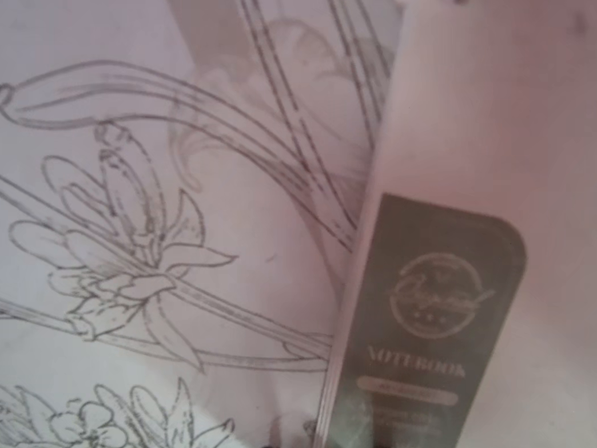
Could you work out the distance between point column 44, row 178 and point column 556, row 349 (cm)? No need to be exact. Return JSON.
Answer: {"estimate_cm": 11}
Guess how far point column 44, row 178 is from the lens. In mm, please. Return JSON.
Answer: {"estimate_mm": 80}
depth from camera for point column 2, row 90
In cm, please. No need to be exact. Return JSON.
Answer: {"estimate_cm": 8}
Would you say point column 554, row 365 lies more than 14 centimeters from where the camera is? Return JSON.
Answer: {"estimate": false}
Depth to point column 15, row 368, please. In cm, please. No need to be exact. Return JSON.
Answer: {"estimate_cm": 9}
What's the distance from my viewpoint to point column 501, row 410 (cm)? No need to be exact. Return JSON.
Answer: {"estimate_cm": 8}
